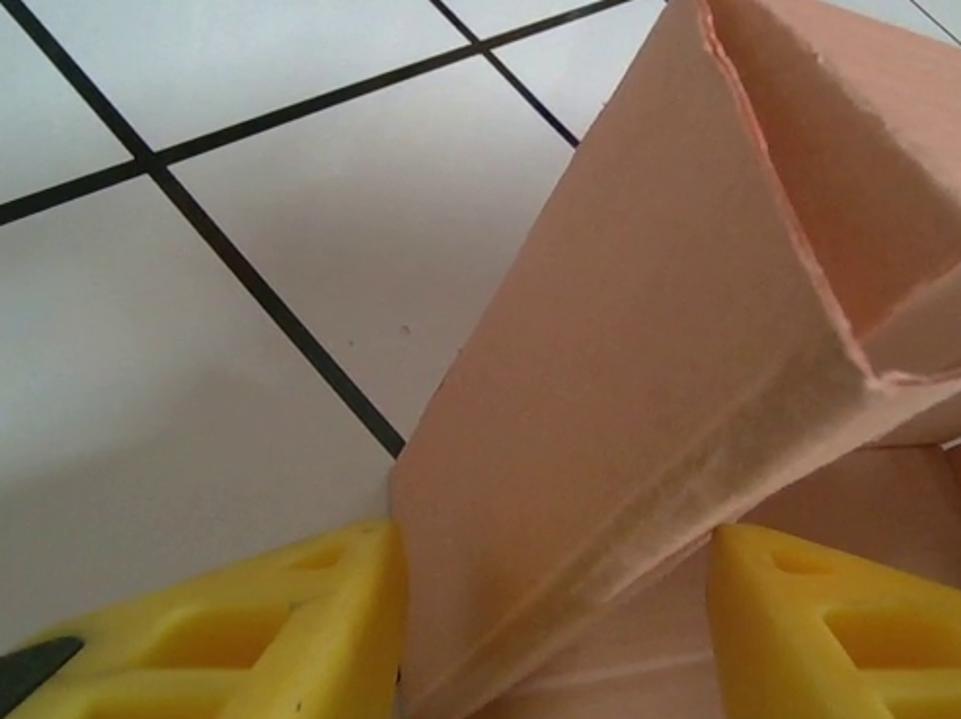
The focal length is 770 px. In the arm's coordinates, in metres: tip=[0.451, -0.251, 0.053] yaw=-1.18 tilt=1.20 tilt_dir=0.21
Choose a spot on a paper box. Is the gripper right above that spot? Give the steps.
Paper box: pixel (706, 295)
Going straight down, the gripper lands at: (557, 559)
Error right in the image ~ -0.008 m (measured parallel to the ground, though from here the point appears right of the landing spot)
Error up in the image ~ 0.007 m
Image right, in the arm's axes = (cos(yaw), sin(yaw)) = (cos(-1.18), sin(-1.18)) = (0.381, -0.925)
Image up, in the arm's axes = (-sin(yaw), cos(yaw)) = (0.925, 0.381)
Move = error right * image right + error up * image up = -0.008 * (0.381, -0.925) + 0.007 * (0.925, 0.381) = (0.003, 0.010) m
Target = tip + move = (0.451, -0.251) + (0.003, 0.010) = (0.454, -0.241) m
Length of the move = sqrt(0.003**2 + 0.010**2) = 0.010 m
Lined up (within 0.02 m)? 0.010 < 0.02, so yes
